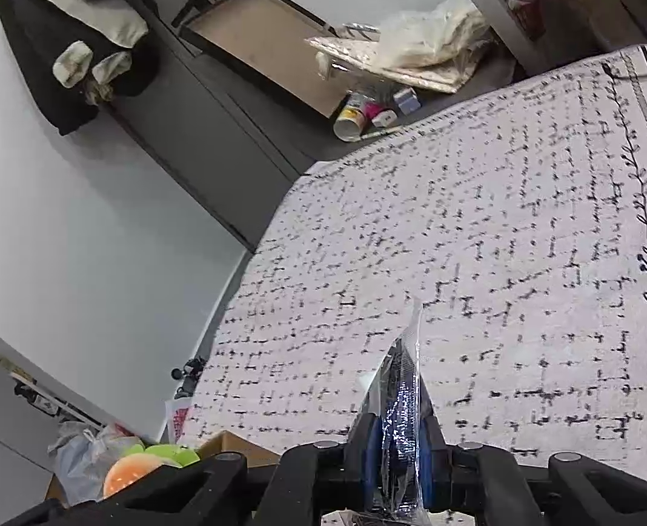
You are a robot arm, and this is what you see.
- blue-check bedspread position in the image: Not in this picture
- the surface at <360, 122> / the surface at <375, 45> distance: 17.3 centimetres
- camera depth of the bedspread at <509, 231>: 39.7 centimetres
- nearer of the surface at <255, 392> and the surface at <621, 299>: The surface at <621, 299>
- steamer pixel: No steamer visible
